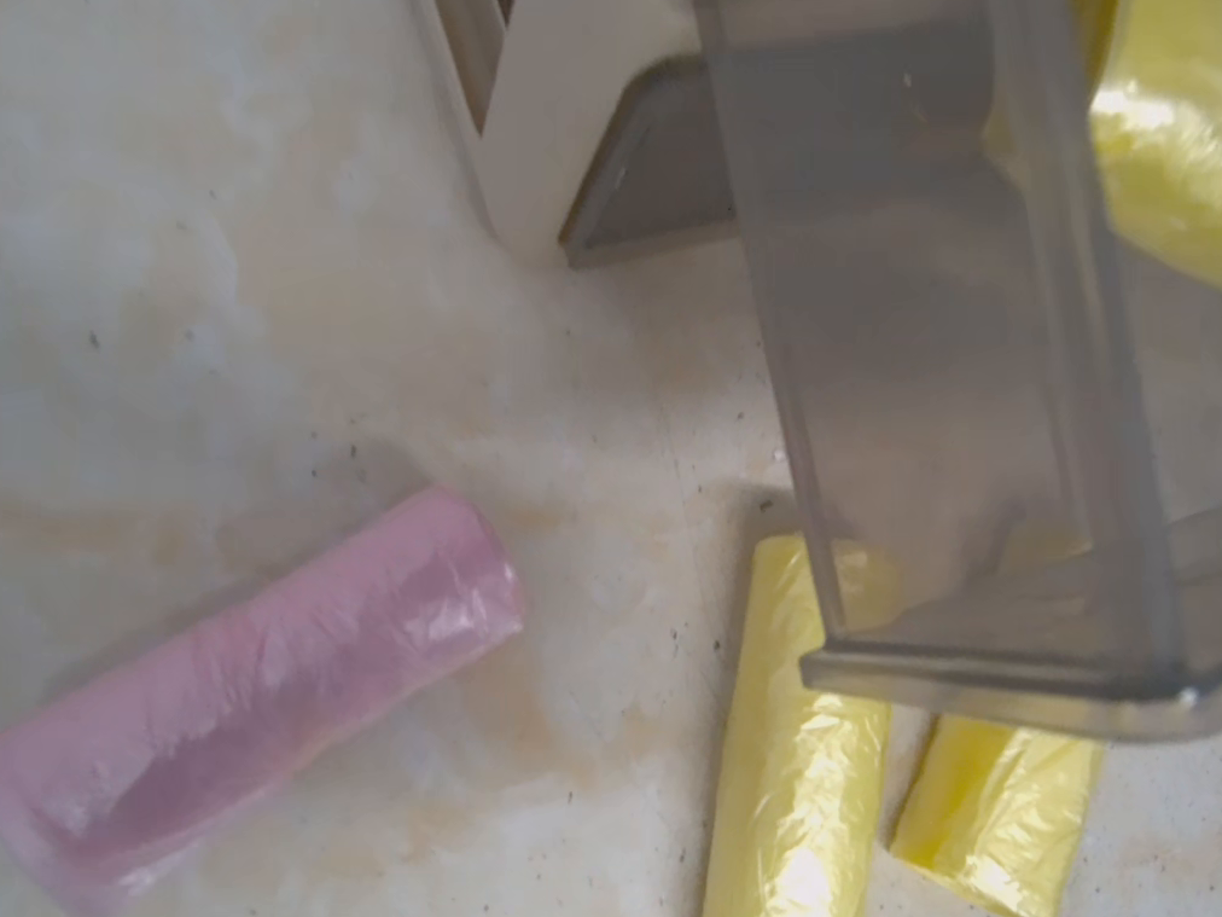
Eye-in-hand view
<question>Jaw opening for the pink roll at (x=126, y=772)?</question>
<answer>1.2 inches</answer>
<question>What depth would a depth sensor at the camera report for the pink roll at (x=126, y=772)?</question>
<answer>5.6 inches</answer>
